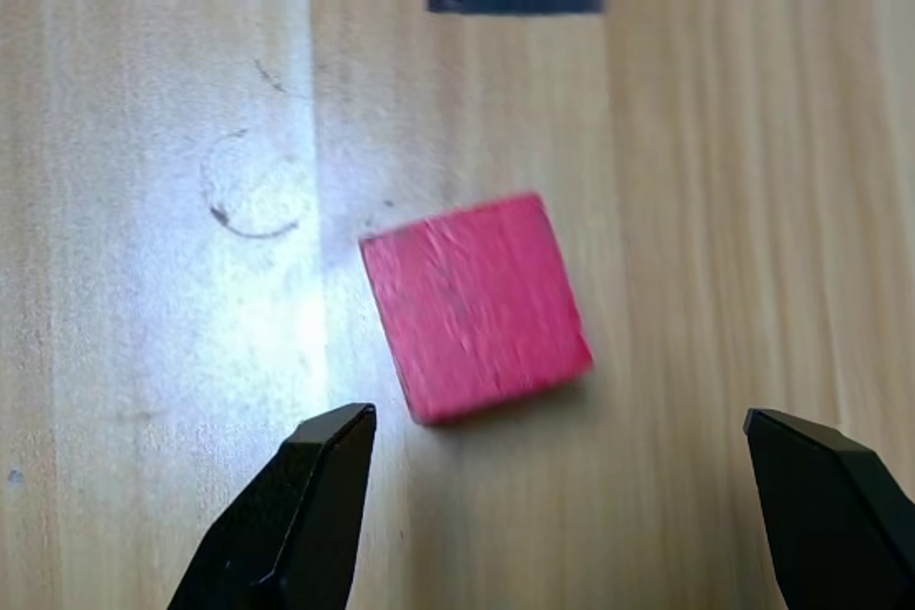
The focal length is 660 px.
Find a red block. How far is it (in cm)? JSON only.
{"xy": [469, 282], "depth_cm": 13.7}
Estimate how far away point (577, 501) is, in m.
0.17
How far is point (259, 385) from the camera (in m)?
0.17
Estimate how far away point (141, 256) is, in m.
0.17
